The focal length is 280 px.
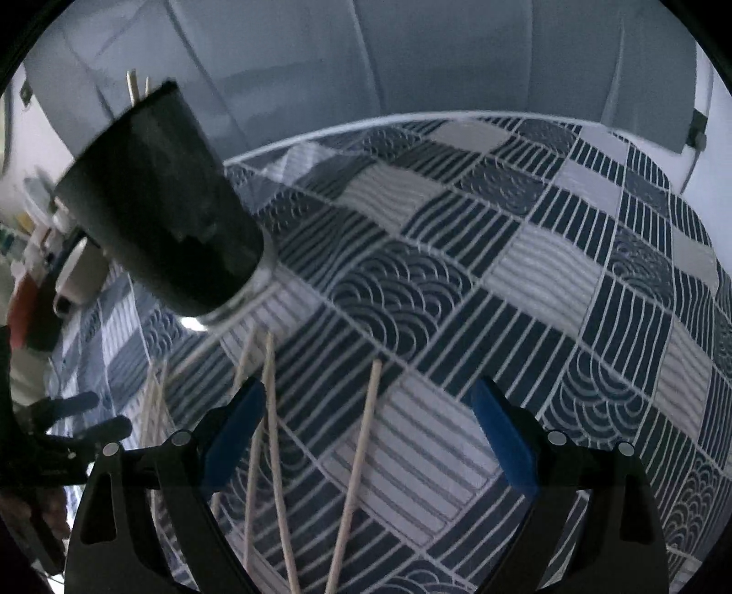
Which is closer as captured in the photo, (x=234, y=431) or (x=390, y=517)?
(x=234, y=431)

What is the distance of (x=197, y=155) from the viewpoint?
0.130 m

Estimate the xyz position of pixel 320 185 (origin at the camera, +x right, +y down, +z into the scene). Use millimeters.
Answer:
(-45, -121, 266)

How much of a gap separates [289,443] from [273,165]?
0.323 meters

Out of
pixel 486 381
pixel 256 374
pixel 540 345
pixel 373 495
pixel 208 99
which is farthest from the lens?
pixel 208 99

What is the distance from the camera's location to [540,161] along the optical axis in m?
0.228

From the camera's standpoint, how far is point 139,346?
0.699 feet

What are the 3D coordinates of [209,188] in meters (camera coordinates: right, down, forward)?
(-0.096, -0.072, 0.144)

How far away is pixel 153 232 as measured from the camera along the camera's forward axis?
0.126 metres

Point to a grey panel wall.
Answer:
(412, 60)

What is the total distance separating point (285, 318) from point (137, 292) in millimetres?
233

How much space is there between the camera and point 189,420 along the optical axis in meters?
0.163

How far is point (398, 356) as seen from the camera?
0.523 feet

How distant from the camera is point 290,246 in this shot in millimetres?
227

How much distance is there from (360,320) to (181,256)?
0.122 meters

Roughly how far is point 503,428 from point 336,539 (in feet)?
0.356

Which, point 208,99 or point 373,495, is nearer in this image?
point 373,495

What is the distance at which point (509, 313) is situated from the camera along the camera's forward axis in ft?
0.516
